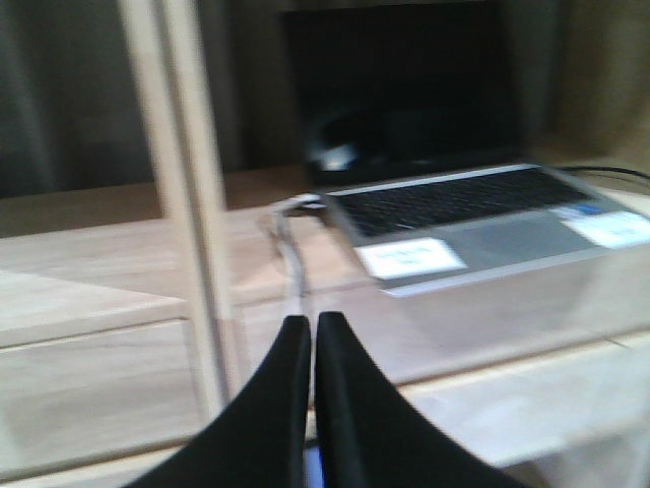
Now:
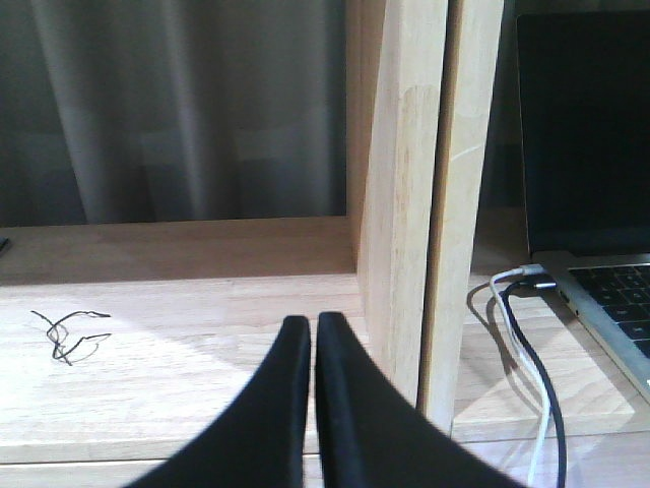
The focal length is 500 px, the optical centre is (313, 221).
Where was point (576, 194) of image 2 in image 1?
[338, 143]
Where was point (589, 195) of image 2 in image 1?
[348, 143]
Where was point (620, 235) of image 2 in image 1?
[371, 170]
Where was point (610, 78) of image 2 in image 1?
[354, 58]
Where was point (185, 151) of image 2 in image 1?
[30, 137]
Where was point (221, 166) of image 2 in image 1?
[67, 148]
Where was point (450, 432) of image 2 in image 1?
[232, 297]
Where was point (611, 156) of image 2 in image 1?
[360, 114]
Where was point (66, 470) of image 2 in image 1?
out of view
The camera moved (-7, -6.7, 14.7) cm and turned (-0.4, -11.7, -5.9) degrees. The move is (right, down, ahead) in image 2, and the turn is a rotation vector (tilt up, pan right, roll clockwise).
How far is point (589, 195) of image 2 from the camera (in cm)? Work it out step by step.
Match in image 1: (348, 143)
Lens distortion: small
Without the rotation = (348, 143) rotated by (0.4, 11.7, 5.9) degrees = (462, 146)
Parallax in x = 462 - 589 = -127 px
Pixels from centre = 462 - 313 = 149 px
Depth = (focal length * move right - pixels from centre * move ahead) / parallax = (500 * (-7) - 149 * 14.7) / (-127) = (-3500 - 2190.3) / (-127) = -5690.3 / (-127) = 44.8 cm
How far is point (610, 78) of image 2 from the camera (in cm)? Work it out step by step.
Match in image 1: (354, 58)
Lens distortion: small
Without the rotation = (354, 58) rotated by (0.4, 11.7, 5.9) degrees = (478, 58)
Parallax in x = 478 - 610 = -132 px
Pixels from centre = 478 - 313 = 165 px
Depth = (focal length * move right - pixels from centre * move ahead) / parallax = (500 * (-7) - 165 * 14.7) / (-132) = (-3500 - 2425.5) / (-132) = -5925.5 / (-132) = 44.9 cm
